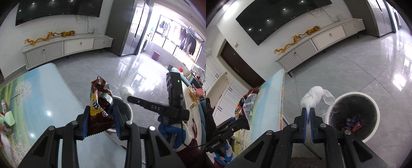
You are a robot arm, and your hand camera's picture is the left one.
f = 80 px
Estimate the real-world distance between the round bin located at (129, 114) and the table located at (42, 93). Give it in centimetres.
About 48.7 cm.
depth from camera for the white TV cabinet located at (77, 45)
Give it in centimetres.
About 115.5 cm.
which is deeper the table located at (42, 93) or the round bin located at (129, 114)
The round bin.
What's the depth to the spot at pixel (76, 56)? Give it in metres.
About 1.383 m.
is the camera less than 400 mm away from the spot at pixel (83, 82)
No.
